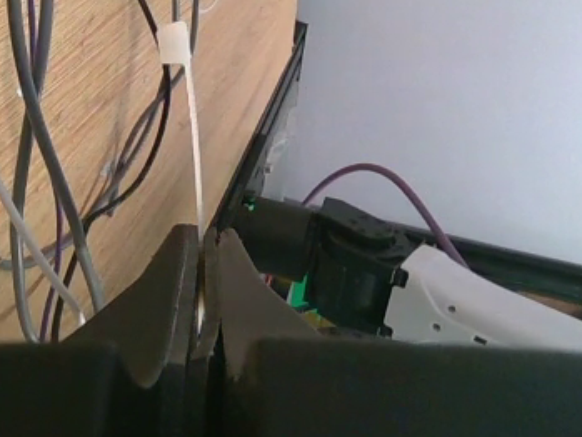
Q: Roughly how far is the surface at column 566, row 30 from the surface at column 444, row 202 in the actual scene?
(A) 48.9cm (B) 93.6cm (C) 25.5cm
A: C
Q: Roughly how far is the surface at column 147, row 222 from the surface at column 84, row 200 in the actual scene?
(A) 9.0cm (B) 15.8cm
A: A
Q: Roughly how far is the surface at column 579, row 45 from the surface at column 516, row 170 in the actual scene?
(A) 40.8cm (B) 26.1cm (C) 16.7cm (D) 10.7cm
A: C
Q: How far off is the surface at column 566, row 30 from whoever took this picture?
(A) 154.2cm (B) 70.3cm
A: B
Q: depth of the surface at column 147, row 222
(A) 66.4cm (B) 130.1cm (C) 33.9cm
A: C
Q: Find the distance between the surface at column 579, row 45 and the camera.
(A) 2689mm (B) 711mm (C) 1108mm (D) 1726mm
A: B
